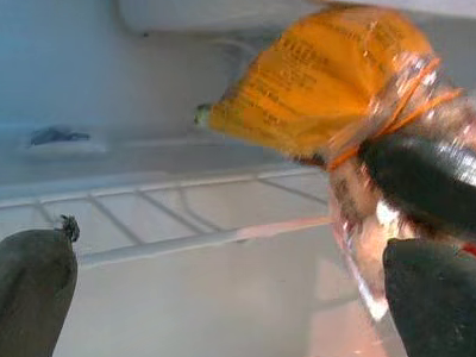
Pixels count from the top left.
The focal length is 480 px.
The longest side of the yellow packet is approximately 0.068m.
